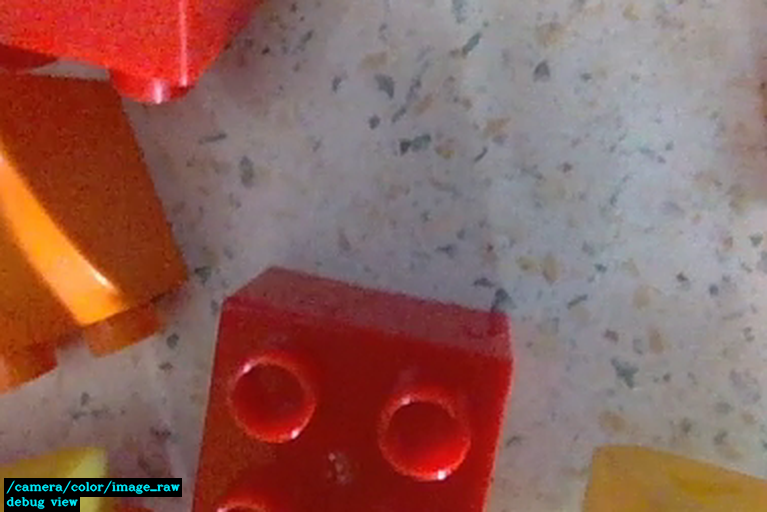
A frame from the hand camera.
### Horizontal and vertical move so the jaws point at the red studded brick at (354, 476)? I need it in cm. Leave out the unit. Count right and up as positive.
[0, 1]

